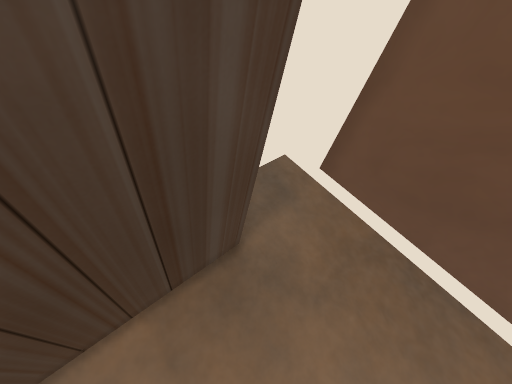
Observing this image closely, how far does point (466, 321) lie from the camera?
952mm

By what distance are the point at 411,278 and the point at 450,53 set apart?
0.885m

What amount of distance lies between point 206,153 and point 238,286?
0.610m

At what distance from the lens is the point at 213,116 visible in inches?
15.74

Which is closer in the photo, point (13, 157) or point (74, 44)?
point (74, 44)

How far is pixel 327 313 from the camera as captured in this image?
0.876 m

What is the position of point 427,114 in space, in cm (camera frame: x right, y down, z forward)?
(65.3, -29.5, 88.3)

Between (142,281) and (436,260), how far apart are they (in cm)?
126.0

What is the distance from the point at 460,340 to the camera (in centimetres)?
89.9

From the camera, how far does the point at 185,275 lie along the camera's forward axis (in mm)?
822

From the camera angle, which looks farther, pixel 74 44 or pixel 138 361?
pixel 138 361

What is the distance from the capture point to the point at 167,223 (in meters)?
0.526

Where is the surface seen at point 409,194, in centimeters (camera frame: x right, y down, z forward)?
(70.3, 1.1, 106.3)

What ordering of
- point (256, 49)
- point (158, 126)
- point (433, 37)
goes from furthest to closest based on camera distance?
point (433, 37) > point (256, 49) > point (158, 126)

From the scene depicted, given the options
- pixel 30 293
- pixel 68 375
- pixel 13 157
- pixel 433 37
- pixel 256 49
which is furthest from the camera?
pixel 433 37

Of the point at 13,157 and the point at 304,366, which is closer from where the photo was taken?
the point at 13,157

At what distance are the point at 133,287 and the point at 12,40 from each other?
1.934 feet

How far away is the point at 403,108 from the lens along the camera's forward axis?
933 millimetres

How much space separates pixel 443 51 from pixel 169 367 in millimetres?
1338

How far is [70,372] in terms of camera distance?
2.145ft

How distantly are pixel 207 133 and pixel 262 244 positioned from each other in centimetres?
68.9

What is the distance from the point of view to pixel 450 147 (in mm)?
874

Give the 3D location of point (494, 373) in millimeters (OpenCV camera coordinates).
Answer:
(870, 662, 846)
